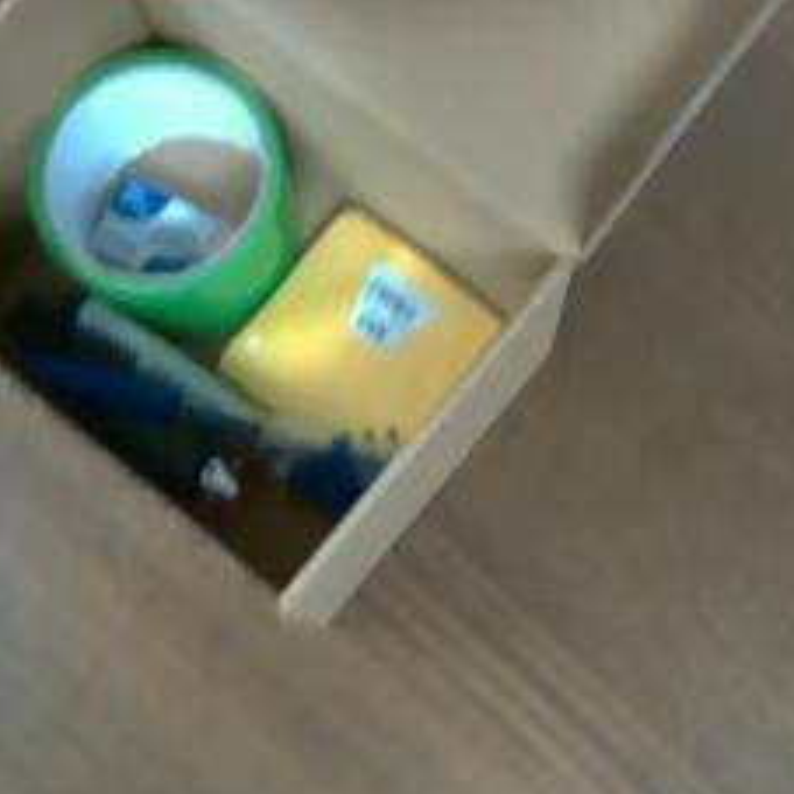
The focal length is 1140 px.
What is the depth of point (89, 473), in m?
0.432
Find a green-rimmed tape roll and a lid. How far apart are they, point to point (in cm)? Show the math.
Green-rimmed tape roll: pixel (159, 96), depth ≈ 41.6 cm
Lid: pixel (526, 12), depth ≈ 33.4 cm
Offset in the image plane ≈ 12.8 cm
Depth offset = 41.6 - 33.4 = 8.2 cm
Distance = √(offset in the image plane² + depth offset²) = √(12.8² + 8.2²) = 15.2 cm
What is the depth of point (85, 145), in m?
0.413
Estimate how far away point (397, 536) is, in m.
0.412
